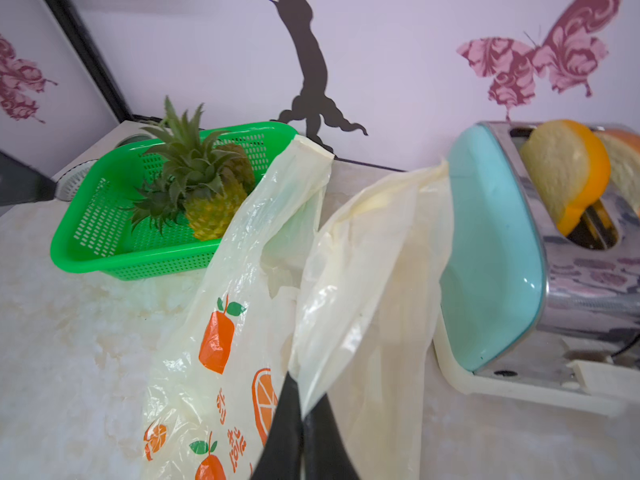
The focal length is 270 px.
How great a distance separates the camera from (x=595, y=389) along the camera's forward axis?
22.7 centimetres

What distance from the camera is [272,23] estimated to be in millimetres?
464

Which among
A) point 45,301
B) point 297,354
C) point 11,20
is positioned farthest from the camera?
point 11,20

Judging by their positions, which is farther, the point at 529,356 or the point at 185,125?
the point at 185,125

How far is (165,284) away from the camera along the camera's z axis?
1.393ft

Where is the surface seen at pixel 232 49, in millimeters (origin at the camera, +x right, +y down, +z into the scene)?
(-178, -357, 518)

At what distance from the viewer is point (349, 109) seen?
53.8 cm

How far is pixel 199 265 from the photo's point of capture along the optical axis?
40.9 centimetres

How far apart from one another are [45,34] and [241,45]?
461 mm

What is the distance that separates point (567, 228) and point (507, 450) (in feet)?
0.737

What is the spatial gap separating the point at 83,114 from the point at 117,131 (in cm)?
8.1

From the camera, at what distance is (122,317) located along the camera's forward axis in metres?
0.394

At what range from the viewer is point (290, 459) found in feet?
0.189

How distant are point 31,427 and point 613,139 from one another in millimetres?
692

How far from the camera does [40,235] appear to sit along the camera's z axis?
492 millimetres

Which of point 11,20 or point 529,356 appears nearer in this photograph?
point 529,356

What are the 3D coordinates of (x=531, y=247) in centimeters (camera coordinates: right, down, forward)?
(16.6, 0.5, 22.6)

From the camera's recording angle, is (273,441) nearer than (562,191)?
Yes

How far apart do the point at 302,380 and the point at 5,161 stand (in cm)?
22.6

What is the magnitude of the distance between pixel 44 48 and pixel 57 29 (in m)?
0.052

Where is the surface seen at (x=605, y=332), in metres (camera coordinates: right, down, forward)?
(0.219, 0.066, 0.227)

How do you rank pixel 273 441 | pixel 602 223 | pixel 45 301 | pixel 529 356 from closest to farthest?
pixel 273 441 < pixel 602 223 < pixel 529 356 < pixel 45 301

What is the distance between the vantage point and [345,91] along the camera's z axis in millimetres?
513
